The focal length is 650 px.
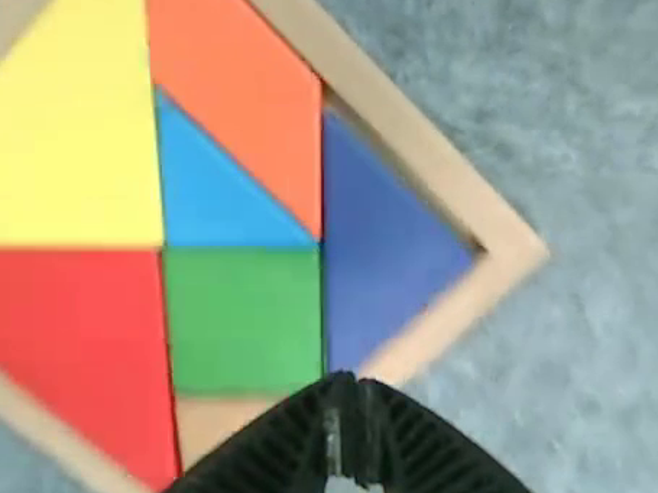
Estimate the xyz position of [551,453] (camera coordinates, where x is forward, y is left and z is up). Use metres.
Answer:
(0.163, -0.058, -0.054)

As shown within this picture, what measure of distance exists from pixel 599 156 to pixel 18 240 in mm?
132

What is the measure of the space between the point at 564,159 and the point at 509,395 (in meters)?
0.060

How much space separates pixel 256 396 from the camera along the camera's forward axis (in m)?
0.157

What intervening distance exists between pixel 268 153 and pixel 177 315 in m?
0.043

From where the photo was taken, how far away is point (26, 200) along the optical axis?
0.150m

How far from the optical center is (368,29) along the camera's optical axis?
0.146 meters

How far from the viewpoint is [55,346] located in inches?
6.22

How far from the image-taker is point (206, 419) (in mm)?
160

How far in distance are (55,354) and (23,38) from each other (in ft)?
0.228

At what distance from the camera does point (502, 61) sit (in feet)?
0.474

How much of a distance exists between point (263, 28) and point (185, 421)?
92 millimetres

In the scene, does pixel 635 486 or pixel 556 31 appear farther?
pixel 635 486

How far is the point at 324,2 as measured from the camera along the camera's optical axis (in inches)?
5.71

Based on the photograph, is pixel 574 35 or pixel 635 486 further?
pixel 635 486

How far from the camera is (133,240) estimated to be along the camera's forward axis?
0.493ft

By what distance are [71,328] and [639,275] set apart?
13.5 cm

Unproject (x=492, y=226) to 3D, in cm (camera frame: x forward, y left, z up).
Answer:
(14.5, -3.7, 0.5)

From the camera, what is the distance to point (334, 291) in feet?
0.500

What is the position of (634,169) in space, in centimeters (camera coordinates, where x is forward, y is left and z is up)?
(14.7, -7.1, 1.8)
